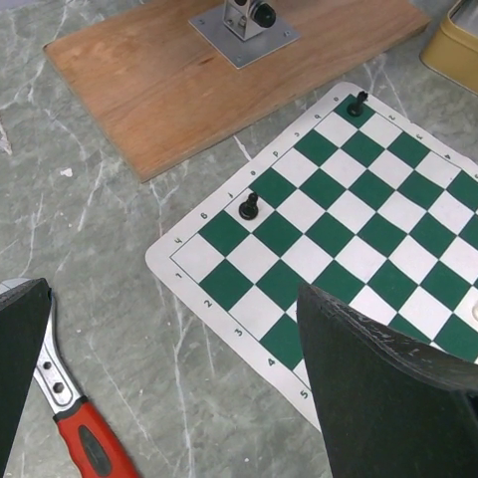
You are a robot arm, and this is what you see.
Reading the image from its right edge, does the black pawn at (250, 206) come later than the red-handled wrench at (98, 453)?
no
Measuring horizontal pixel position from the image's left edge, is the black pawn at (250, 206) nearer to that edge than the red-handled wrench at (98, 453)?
no
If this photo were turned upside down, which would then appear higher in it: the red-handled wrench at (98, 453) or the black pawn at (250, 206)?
the red-handled wrench
